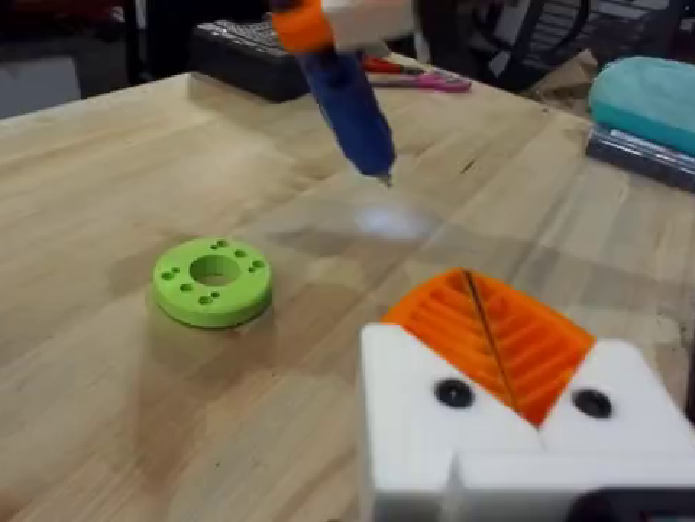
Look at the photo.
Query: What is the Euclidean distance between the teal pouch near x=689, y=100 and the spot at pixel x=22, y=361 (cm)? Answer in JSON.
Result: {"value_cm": 81.2}
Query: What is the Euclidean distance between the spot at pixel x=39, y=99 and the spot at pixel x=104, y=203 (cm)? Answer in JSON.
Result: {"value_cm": 115.9}
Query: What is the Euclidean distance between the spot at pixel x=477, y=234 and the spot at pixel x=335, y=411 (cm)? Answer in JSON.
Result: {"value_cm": 27.6}
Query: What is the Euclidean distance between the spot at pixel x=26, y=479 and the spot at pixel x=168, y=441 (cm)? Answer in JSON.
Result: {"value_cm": 7.2}
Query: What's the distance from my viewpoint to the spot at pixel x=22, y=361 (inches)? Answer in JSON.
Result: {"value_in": 13.0}
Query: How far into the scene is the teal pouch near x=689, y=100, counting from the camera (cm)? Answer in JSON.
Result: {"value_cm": 71.1}
